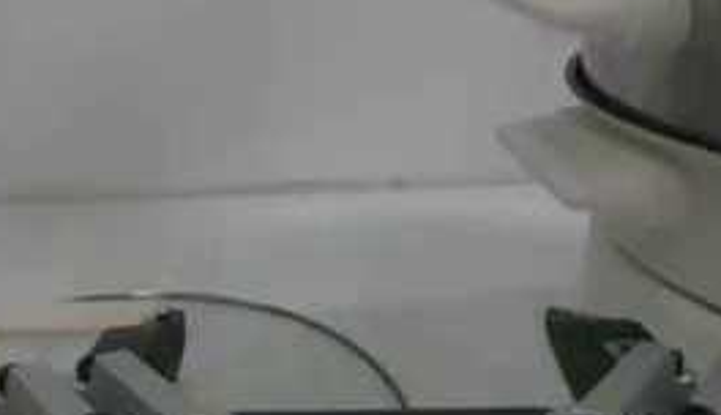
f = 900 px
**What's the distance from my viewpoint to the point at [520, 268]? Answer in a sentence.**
Along the camera's viewing axis, the point at [520, 268] is 54 cm out.

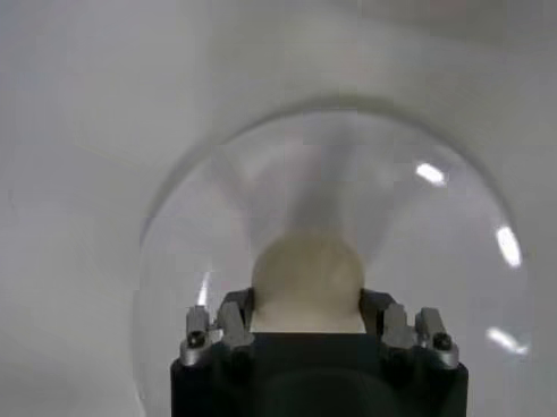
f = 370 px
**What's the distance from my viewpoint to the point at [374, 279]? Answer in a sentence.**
Along the camera's viewing axis, the point at [374, 279] is 33 cm out.

